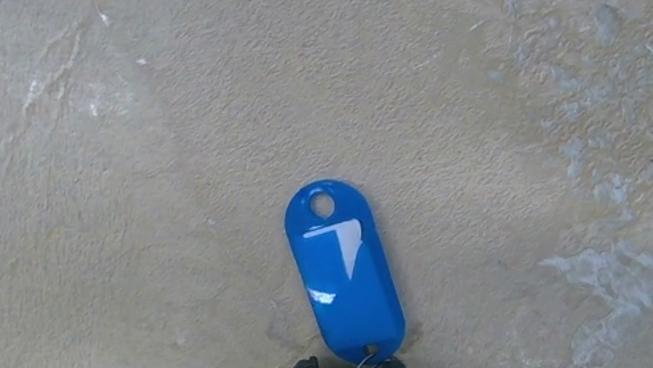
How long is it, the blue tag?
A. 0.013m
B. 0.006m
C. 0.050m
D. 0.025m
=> C
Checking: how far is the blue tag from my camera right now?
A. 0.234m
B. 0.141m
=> B
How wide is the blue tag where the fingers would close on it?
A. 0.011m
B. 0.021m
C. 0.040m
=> B
